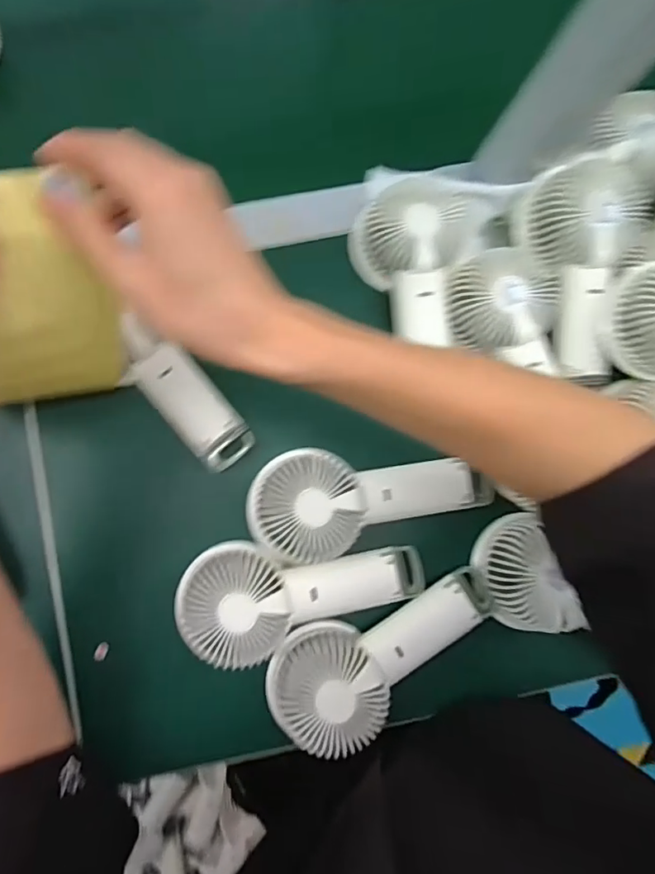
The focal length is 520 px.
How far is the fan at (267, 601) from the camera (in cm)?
38.9
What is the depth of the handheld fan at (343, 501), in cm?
39.8
